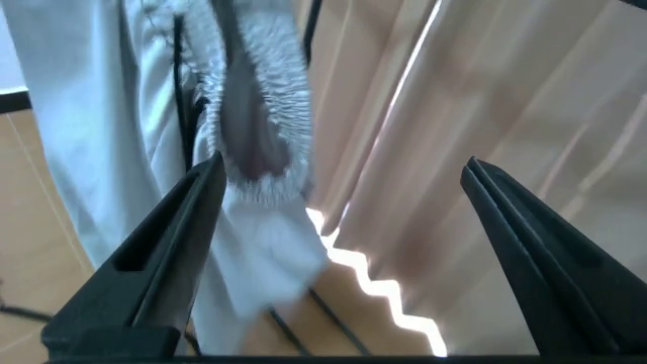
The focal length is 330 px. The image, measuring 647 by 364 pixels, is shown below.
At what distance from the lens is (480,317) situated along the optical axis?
1.005m

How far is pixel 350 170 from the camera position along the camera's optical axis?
1.081 meters

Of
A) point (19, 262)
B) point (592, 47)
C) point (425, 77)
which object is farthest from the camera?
point (19, 262)

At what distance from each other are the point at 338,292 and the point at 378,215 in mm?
306

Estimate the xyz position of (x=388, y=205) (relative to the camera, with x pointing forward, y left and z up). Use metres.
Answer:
(1.040, -0.213, -0.074)

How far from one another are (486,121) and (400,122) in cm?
21.1

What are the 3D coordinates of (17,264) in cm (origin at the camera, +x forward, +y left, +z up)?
(102.7, 95.9, -26.0)

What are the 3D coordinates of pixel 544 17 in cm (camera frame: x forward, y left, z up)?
(56.2, -38.6, 28.5)

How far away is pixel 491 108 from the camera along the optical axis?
696 millimetres

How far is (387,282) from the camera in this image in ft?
3.945

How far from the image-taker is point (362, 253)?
1249 millimetres

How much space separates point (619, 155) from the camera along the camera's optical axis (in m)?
0.591

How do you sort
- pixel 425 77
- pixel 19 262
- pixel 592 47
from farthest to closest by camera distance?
1. pixel 19 262
2. pixel 425 77
3. pixel 592 47

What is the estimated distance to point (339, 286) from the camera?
3.793 ft

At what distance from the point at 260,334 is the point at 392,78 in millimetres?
846

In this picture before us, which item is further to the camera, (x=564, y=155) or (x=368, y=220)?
(x=368, y=220)

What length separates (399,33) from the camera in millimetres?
747

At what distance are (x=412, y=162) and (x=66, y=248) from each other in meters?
1.154

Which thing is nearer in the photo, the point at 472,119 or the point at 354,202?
the point at 472,119

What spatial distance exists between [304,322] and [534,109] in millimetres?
871

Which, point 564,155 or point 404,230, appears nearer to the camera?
point 564,155

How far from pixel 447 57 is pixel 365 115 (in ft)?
0.918

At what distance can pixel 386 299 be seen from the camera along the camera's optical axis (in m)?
1.157
